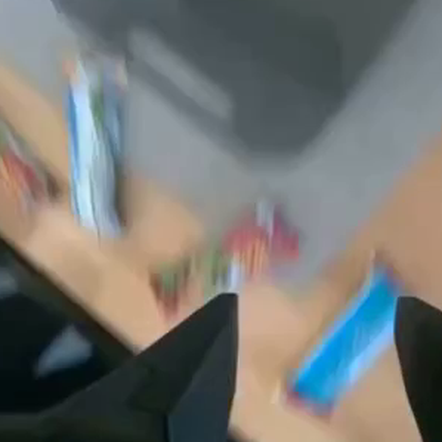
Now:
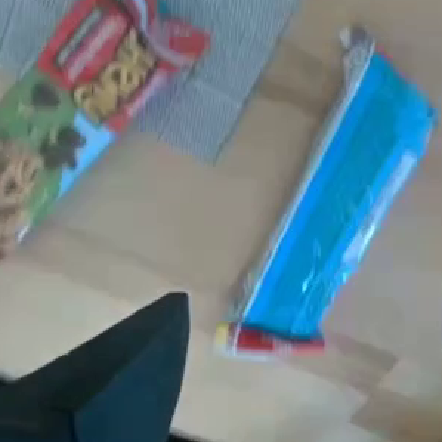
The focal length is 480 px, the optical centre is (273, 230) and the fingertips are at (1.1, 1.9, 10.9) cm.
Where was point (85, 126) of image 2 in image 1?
[234, 266]
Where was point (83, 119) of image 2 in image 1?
[234, 263]
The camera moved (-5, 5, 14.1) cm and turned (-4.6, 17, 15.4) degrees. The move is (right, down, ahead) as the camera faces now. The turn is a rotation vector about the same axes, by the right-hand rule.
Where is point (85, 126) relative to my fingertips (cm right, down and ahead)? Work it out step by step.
In image 1: (234, 266)
Lens distortion: small
With the camera's turn undone = (234, 266) rotated by (4.6, -17, -15.4) degrees = (92, 258)
Disparity in y = 258 - 126 = 132 px
Pixels from centre = 258 - 230 = 28 px
Depth = (focal length * move down - pixels from centre * move ahead) / disparity = (480 * 5 - 28 * 14.1) / 132 = (2400 - 394.8) / 132 = 2005.2 / 132 = 15.2 cm
Right of the camera = (x - centre x) * depth / focal length = (85 - 273) * 15.2 / 480 = -6.0 cm
Down from the camera = (y - centre y) * depth / focal length = (126 - 230) * 15.2 / 480 = -3.3 cm
Offset = (right, down, depth) - fingertips = (-6.0, -3.3, 15.2) - (1.1, 1.9, 10.9) = (-7.1, -5.2, 4.3) cm
Between the fingers? no
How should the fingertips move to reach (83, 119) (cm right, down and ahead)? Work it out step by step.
In image 1: (234, 263)
Lens distortion: small
With the camera's turn undone = (234, 263) rotated by (4.6, -17, -15.4) degrees = (91, 255)
Disparity in y = 255 - 119 = 136 px
Pixels from centre = 255 - 230 = 25 px
Depth = (focal length * move down - pixels from centre * move ahead) / disparity = (480 * 5 - 25 * 14.1) / 136 = (2400 - 352.5) / 136 = 2047.5 / 136 = 15.1 cm
Right of the camera = (x - centre x) * depth / focal length = (83 - 273) * 15.1 / 480 = -6.0 cm
Down from the camera = (y - centre y) * depth / focal length = (119 - 230) * 15.1 / 480 = -3.5 cm
Offset = (right, down, depth) - fingertips = (-6.0, -3.5, 15.1) - (1.1, 1.9, 10.9) = (-7.1, -5.4, 4.2) cm
Between the fingers? no
